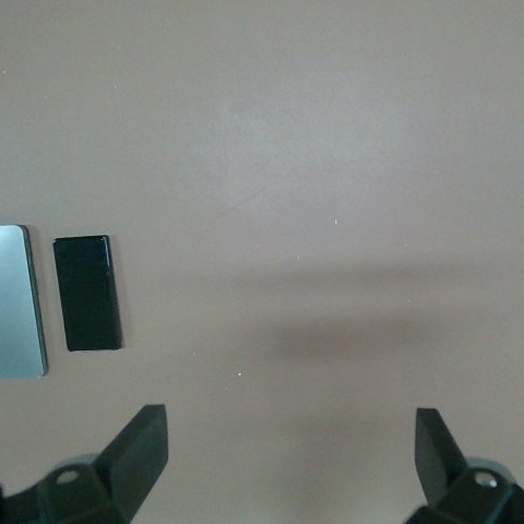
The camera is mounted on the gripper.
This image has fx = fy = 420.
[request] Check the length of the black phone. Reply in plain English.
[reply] Based on the photo, the length of the black phone is estimated at 155 mm.
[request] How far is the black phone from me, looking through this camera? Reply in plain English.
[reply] The black phone appears at a camera distance of 564 mm.
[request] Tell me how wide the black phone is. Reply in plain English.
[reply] The estimated width of the black phone is 76 mm.
